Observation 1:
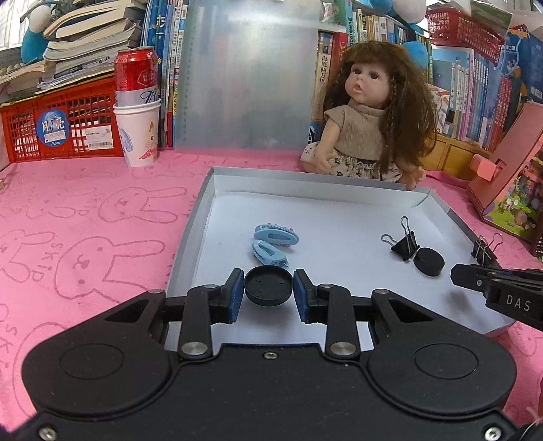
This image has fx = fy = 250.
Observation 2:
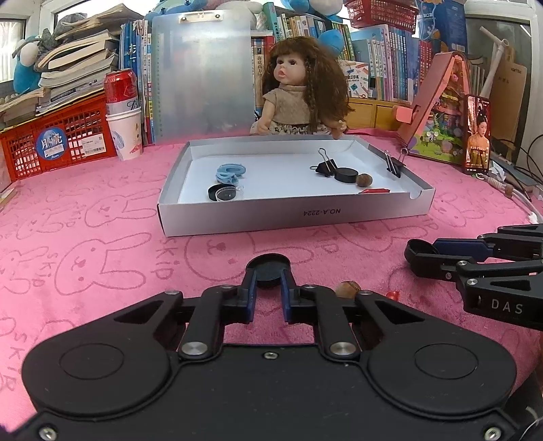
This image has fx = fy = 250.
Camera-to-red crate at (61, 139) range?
~42.1 cm
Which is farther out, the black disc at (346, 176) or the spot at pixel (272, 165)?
the spot at pixel (272, 165)
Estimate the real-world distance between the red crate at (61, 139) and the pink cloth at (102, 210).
~35.5 cm
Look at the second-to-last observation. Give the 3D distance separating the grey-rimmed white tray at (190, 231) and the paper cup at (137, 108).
~23.0 cm
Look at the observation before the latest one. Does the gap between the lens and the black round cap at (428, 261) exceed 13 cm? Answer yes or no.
yes
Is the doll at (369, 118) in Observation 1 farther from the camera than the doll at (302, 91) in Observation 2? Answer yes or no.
no
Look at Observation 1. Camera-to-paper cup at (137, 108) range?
~29.8 cm
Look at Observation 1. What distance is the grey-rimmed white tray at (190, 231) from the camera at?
~19.1 cm
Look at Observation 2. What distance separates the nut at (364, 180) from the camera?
~31.4 cm
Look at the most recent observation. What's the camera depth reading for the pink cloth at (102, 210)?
~27.2 cm
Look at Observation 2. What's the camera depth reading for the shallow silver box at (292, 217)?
~23.4 cm
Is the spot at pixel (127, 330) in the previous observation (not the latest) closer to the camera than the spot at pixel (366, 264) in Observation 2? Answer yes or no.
yes
